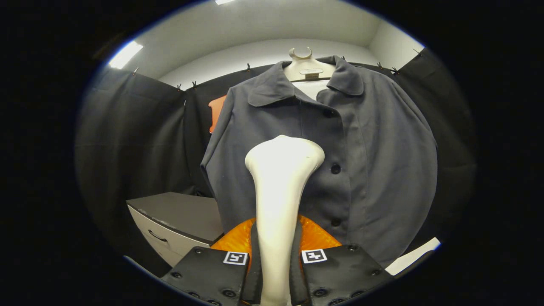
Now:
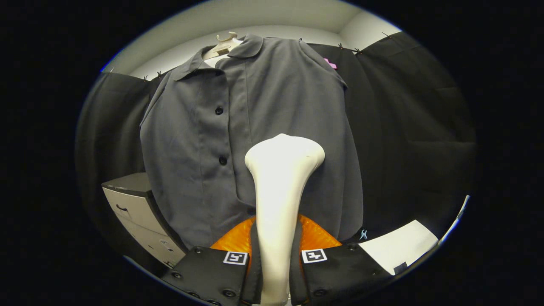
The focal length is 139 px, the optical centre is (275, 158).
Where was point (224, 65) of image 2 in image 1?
[331, 101]
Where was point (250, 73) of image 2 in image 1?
[364, 121]
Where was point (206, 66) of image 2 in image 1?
[304, 96]
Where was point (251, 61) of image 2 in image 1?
[358, 102]
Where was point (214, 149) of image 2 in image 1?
[330, 212]
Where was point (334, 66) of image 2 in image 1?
hidden
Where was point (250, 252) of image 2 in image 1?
on the gripper
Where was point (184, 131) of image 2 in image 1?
hidden
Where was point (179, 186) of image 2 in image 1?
hidden
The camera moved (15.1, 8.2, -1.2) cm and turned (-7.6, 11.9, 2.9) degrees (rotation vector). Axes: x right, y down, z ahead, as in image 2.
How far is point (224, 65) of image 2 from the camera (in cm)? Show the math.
Same point in image 1: (331, 101)
Lens distortion: too large to triangulate
Depth by eye ≈ 21.4 cm
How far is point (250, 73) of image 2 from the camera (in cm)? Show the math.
Same point in image 1: (364, 121)
Lens distortion: too large to triangulate
Depth by eye ≈ 21.8 cm
